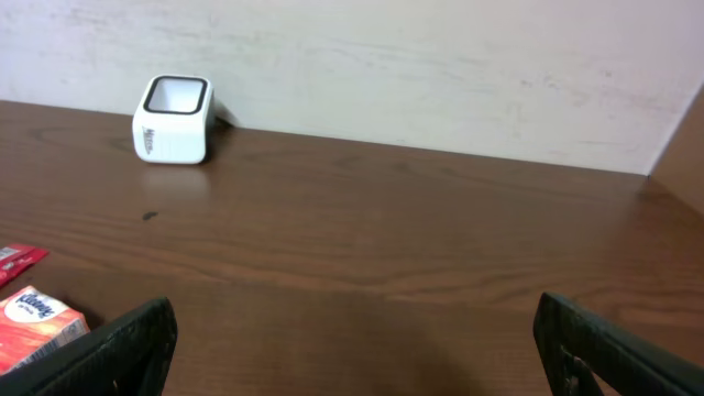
Is the white scanner at 172,119 or is the point at 415,20 the farther one from the camera?
Answer: The point at 415,20.
What's the distance to the small orange packet at 32,323 from the camera position? (in centimeters)
Answer: 22.7 cm.
How much distance separates the camera from the point at 99,76? (in centimeters)
Answer: 56.6 cm.
Which of the point at 273,263 and the point at 441,20 is the camera farther from?
Answer: The point at 441,20.
How far away does the point at 110,64 sit from the point where this was shot? (in centimeters)
Answer: 55.6 cm.
distance from camera to the point at 40,136? (in centimeters)
Answer: 49.7 cm.
How far does the point at 233,163 lie from the point of view of this shot? (in centimeters)
Answer: 49.4 cm.
Between the small orange packet at 32,323 and the white scanner at 172,119, how far is it? (in centimeters)
Answer: 28.5 cm.
